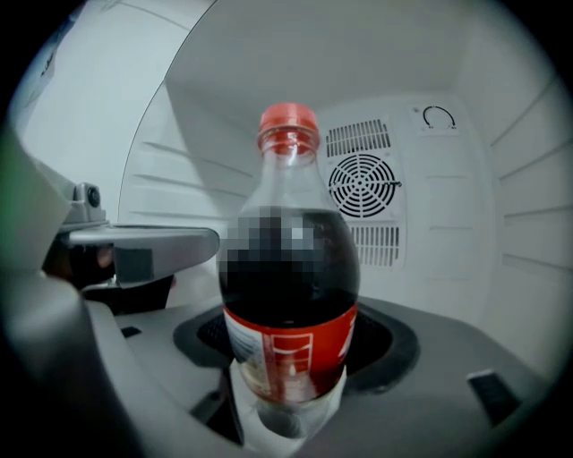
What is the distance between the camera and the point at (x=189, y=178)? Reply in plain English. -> The camera depth at the point at (x=189, y=178) is 14.4cm.
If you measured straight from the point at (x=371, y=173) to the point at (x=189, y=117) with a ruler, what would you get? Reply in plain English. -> The point at (x=371, y=173) and the point at (x=189, y=117) sit about 24.8cm from each other.
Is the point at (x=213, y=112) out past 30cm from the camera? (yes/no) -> no
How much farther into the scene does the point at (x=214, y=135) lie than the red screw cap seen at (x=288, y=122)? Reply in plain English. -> The distance from the camera to the point at (x=214, y=135) minus the distance to the red screw cap seen at (x=288, y=122) comes out to 8.7cm.
